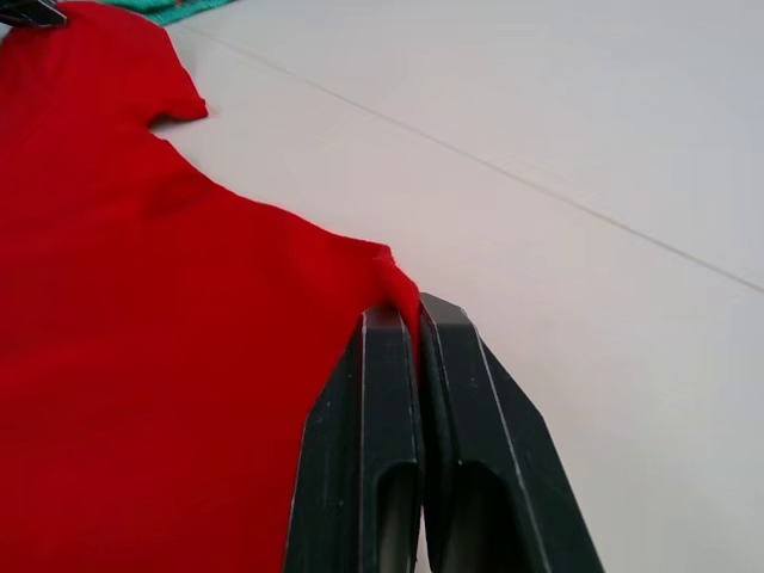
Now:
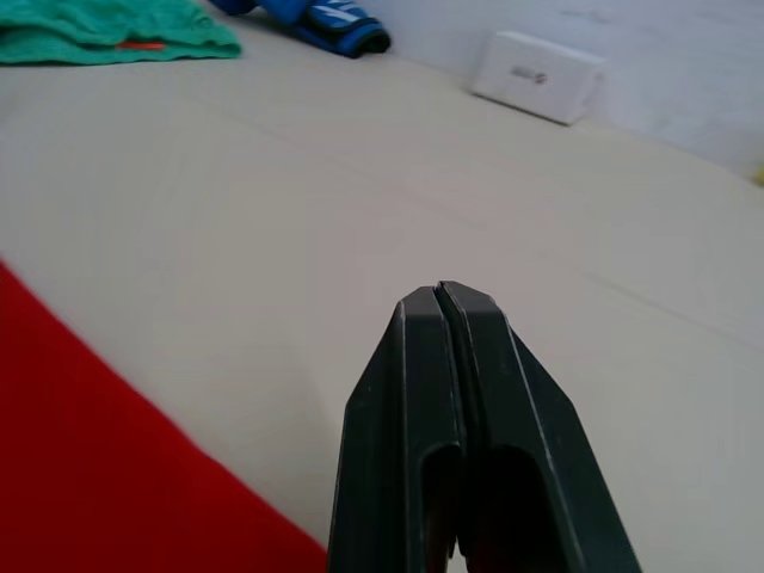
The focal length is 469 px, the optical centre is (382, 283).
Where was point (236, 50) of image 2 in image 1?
out of view
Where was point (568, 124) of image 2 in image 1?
out of view
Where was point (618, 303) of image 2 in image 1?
[625, 272]
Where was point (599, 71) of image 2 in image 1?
out of view
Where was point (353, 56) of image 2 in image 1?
out of view
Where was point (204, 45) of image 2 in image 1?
out of view
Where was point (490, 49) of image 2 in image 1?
out of view
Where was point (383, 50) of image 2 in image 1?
out of view
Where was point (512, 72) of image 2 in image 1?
out of view
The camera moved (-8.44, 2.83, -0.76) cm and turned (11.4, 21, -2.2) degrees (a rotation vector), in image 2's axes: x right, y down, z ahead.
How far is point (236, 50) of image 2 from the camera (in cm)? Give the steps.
Same point in image 1: out of view, so can't triangulate
Depth by eye: about 50.0 cm
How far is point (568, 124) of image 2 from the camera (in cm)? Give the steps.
Same point in image 1: out of view, so can't triangulate
Depth by eye: about 50.7 cm
